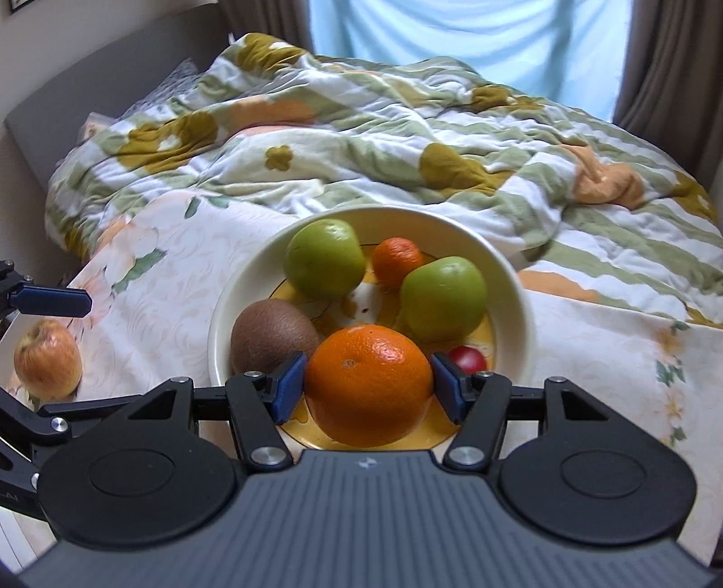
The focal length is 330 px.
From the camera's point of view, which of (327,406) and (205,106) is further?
(205,106)

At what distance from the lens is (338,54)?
128.1 centimetres

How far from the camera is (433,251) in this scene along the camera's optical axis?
0.239 metres

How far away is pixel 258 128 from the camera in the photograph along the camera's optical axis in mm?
734

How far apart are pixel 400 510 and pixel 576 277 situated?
1.609 feet

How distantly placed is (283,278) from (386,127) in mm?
568

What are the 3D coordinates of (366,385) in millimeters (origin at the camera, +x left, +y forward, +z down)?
(0, 111, 36)

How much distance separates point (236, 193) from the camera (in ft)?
2.120

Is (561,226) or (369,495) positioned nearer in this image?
(369,495)

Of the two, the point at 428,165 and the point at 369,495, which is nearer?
the point at 369,495

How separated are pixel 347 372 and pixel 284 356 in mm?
66

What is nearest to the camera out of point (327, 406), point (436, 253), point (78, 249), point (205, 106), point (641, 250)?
point (327, 406)

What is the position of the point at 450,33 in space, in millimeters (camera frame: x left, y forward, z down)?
(-327, 1018, -939)

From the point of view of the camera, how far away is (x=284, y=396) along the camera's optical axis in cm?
9.9

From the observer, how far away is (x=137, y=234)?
0.310m

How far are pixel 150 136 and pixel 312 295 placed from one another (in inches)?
35.40

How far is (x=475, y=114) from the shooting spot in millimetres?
814

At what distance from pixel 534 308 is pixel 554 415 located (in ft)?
0.603

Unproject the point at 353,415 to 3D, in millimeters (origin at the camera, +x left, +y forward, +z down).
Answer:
(4, 111, 48)

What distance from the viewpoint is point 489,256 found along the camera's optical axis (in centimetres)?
21.2

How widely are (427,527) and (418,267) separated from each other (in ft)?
0.598

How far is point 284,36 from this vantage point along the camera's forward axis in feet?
3.717

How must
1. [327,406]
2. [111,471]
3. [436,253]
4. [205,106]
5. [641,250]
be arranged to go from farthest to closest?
[205,106], [641,250], [436,253], [327,406], [111,471]
